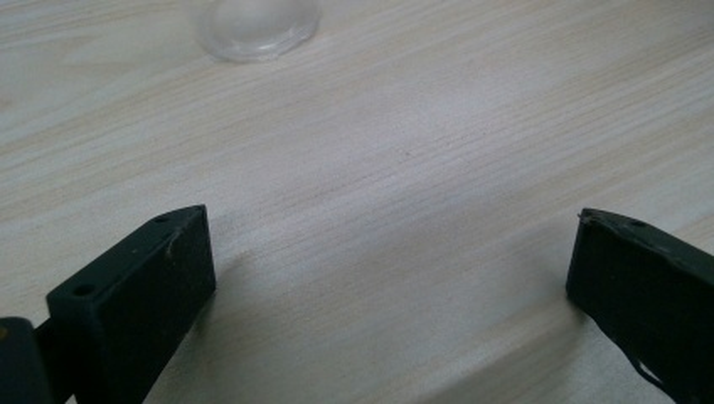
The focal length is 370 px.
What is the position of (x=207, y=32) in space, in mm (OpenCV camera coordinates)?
(-58, -66, 142)

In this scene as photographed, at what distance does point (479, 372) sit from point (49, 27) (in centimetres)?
19.6

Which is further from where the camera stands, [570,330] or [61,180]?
[61,180]

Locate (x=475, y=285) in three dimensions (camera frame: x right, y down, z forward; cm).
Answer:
(3.1, 2.2, 9.6)

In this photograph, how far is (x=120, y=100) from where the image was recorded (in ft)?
0.415

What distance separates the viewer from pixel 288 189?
11.0 centimetres

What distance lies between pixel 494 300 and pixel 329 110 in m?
0.077

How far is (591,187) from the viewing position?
108 mm

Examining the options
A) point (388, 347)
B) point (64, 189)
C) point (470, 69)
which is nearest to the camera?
point (388, 347)

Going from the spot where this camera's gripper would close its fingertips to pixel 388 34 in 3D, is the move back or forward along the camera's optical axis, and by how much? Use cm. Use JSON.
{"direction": "forward", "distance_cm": 2.6}

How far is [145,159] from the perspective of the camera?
0.116 metres

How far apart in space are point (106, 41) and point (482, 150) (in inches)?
5.75

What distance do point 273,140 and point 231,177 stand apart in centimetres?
1.8

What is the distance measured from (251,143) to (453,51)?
0.265ft

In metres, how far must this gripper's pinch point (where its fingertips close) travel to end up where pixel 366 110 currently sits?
0.040

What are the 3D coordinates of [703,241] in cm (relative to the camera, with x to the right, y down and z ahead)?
(9.6, 1.1, 10.1)

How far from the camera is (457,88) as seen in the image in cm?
12.7

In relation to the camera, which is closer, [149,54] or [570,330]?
[570,330]

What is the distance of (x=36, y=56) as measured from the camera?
13.8 cm

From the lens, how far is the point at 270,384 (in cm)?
8.6

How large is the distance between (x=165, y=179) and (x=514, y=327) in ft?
0.353

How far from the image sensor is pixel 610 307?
7.5 cm

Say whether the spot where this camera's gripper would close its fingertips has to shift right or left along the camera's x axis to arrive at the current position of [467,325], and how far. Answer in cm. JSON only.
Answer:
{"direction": "right", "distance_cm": 1.8}

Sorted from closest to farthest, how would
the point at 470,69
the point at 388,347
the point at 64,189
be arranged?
the point at 388,347 → the point at 64,189 → the point at 470,69

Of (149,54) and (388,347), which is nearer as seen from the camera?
(388,347)

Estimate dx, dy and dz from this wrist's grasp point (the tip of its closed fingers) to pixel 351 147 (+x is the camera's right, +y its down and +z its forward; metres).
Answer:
(-0.012, -0.025, 0.002)

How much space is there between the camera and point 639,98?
0.406ft
